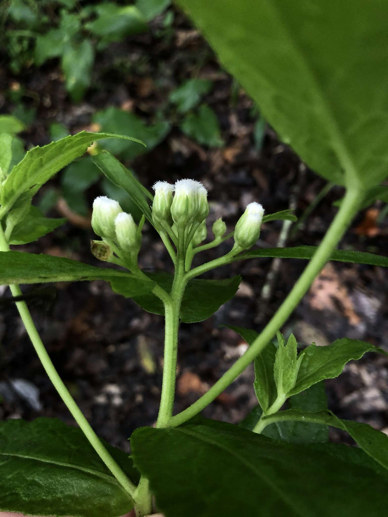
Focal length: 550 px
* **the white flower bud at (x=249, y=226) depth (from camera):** 114 millimeters.
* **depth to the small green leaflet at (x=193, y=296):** 129 millimeters.
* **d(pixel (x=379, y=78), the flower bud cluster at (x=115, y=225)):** 61 millimeters.
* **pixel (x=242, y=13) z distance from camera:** 73 millimeters.
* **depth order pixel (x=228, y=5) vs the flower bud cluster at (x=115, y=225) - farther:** The flower bud cluster at (x=115, y=225).
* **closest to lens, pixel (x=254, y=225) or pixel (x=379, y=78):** Pixel (x=379, y=78).
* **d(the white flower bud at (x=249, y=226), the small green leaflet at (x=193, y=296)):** 24 millimeters.
